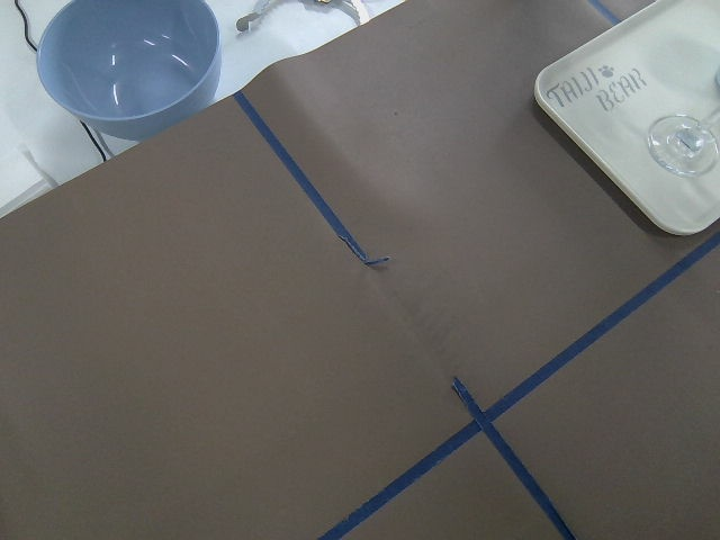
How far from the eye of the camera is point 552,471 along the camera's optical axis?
41.7cm

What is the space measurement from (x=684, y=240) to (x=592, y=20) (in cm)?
26.9

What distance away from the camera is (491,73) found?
1.811ft

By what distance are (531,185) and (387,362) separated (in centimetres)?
22.4

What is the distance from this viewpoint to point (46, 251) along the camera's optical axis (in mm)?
478

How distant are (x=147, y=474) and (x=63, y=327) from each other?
14.9 centimetres

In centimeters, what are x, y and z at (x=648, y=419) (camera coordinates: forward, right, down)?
(43.2, 23.8, 12.1)

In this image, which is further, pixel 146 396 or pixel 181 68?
pixel 181 68

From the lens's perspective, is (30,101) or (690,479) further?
(30,101)

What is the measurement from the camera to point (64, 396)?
0.434m

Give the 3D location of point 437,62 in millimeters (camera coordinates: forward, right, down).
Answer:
(557, 81, -224)

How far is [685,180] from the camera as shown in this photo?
508mm

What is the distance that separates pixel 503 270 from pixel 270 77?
0.310 m

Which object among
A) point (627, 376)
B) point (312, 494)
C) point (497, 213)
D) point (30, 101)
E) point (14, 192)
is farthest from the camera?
point (30, 101)

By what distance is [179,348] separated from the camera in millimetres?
449

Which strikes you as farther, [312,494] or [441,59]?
[441,59]

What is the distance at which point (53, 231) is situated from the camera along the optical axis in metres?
0.485

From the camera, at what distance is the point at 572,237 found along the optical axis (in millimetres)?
488

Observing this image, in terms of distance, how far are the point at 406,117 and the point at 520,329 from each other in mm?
239

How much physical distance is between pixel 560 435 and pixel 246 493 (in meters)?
0.256

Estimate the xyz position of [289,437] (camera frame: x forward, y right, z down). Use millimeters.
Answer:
(425, -57, 133)

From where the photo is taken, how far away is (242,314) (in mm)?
459

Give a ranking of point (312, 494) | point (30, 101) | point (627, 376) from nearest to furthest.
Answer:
point (312, 494) → point (627, 376) → point (30, 101)
